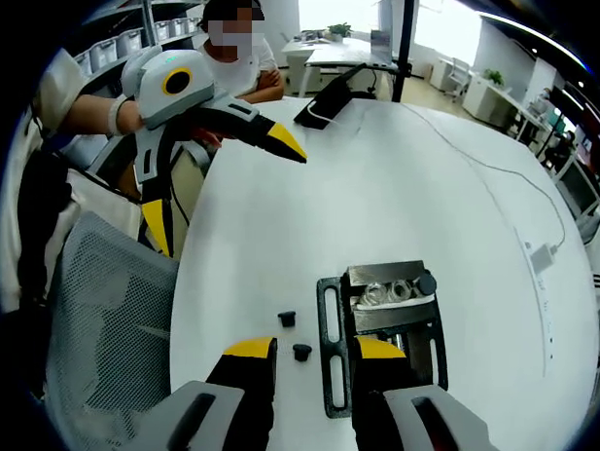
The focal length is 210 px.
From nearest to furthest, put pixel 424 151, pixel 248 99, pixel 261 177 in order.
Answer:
pixel 261 177 < pixel 424 151 < pixel 248 99

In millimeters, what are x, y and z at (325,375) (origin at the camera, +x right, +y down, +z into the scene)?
(23, 144, 160)

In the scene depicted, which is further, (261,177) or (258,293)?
(261,177)

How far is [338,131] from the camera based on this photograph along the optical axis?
387 mm

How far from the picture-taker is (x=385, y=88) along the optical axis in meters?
2.100

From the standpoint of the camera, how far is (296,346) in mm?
175

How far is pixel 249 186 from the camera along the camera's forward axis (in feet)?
1.020

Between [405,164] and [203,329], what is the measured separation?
1.295 feet

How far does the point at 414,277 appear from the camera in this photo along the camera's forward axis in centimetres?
16.8

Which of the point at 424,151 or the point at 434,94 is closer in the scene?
the point at 424,151

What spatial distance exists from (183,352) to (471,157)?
645 mm

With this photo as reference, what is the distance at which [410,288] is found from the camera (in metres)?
0.157

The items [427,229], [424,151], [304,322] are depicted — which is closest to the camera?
[304,322]

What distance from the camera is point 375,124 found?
1.325 ft

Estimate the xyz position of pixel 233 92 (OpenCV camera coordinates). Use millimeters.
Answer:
(-266, -531, 664)

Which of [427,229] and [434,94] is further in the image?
[434,94]

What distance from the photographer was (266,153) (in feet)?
1.172

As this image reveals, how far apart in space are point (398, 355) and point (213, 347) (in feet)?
0.639

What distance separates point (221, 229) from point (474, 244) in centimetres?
37.0

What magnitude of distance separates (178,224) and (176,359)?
1.271 m

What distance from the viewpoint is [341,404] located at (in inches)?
5.55

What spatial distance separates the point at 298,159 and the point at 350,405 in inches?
9.85

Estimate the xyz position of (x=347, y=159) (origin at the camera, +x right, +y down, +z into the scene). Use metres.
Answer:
(0.080, -0.114, 0.332)
